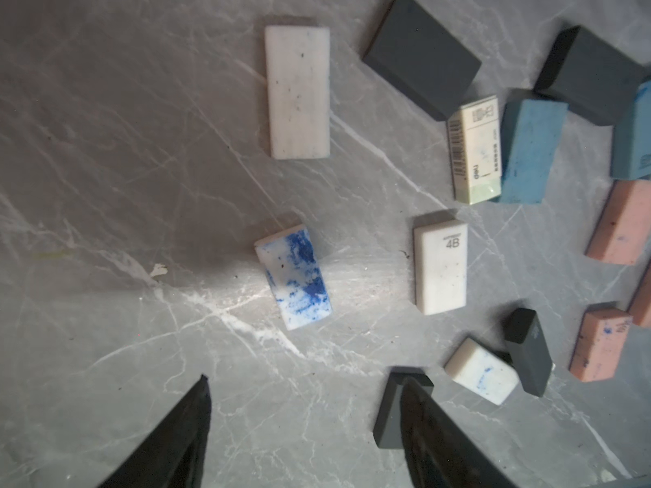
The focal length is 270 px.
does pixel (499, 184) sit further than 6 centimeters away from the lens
yes
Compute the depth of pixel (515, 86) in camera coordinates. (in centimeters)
13.4 centimeters
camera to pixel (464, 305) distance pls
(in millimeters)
153 millimeters
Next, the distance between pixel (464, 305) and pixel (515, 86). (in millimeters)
103 millimeters
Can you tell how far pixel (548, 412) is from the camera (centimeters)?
21.1 centimeters
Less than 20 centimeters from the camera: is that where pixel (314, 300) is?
yes
